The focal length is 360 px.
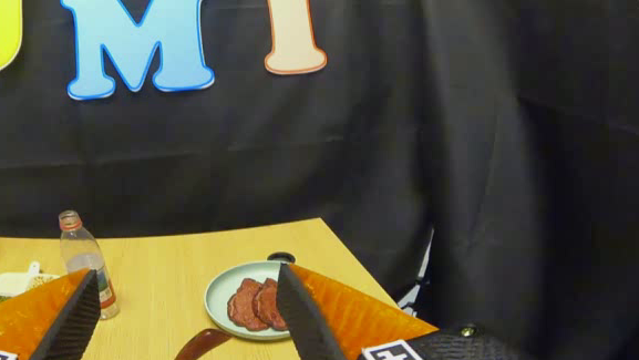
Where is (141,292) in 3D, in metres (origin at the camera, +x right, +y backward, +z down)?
(-0.278, -0.525, 0.230)

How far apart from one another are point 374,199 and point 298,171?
0.233 m

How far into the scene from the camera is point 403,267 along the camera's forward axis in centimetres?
102.6

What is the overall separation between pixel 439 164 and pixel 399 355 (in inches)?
33.32

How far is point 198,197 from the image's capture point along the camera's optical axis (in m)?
0.813

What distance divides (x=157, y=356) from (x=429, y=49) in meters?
0.922

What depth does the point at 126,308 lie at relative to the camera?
1.589ft

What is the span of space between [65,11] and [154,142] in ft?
1.340

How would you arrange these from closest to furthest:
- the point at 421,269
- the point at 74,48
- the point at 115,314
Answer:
the point at 115,314 < the point at 74,48 < the point at 421,269

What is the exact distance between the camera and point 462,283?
865 mm

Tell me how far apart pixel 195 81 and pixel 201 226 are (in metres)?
0.399

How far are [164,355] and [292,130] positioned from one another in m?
0.623

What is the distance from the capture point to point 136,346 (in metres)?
0.414

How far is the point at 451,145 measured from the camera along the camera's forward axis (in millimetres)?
845

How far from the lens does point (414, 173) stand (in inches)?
37.47

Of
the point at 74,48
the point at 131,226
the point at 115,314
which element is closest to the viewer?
the point at 115,314

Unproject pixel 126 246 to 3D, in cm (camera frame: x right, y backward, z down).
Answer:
(-37.8, -64.6, 16.9)

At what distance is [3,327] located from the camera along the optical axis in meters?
0.070

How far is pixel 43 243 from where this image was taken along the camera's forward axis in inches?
23.55

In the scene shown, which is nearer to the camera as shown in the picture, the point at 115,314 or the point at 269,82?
the point at 115,314

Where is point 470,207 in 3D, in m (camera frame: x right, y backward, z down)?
(0.394, -0.857, 0.093)

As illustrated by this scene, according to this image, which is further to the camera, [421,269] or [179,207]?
[421,269]
